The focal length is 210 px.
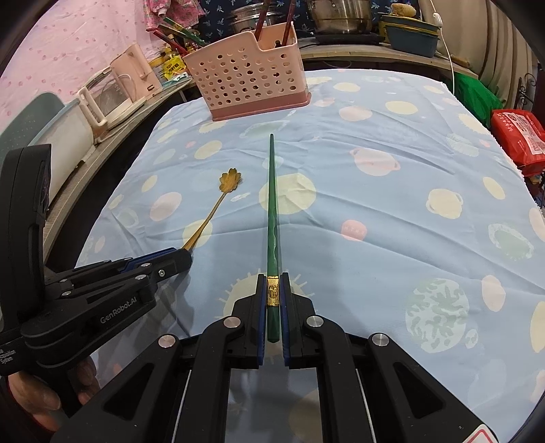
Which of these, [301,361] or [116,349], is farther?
[116,349]

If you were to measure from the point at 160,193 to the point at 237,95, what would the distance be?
0.199 meters

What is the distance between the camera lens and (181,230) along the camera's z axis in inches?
7.83

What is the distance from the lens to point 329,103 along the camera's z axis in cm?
27.4

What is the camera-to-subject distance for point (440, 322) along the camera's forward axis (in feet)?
0.306

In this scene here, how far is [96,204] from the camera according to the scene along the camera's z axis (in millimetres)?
558

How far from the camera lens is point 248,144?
10.02 inches

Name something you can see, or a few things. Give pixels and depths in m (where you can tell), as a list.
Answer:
- pink perforated utensil holder (248, 81): 0.269 m
- white appliance (102, 99)
- red bag (518, 136)
- kettle (133, 75): 0.463 m
- green chopstick (271, 204)
- blue basin (412, 34)

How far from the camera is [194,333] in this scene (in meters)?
0.135

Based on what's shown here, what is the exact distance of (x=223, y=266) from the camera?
162 mm

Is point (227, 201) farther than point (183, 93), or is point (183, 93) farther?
point (183, 93)

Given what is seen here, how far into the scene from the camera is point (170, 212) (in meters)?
0.221

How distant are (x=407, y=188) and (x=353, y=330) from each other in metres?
0.127

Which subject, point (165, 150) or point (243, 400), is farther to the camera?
point (165, 150)

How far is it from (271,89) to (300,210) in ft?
0.749

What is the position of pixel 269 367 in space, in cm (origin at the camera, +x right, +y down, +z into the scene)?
(-0.2, 8.6, 11.0)

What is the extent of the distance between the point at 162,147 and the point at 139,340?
349 millimetres

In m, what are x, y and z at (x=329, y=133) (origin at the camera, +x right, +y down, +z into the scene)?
(0.065, -0.113, 0.225)
